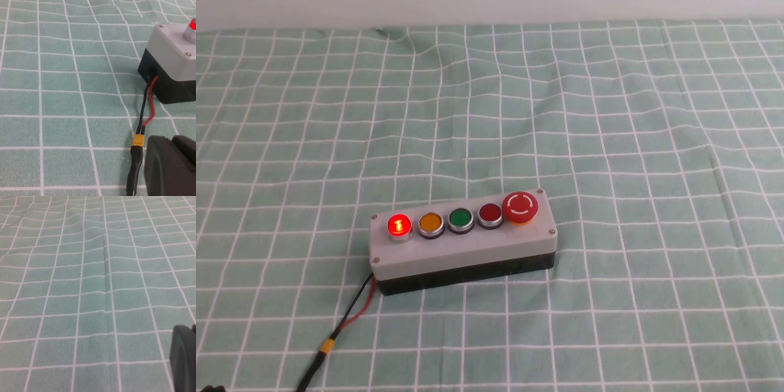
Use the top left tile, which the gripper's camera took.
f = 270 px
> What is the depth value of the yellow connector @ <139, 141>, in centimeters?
25.8 cm
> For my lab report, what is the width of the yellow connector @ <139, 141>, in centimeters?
1.1 cm
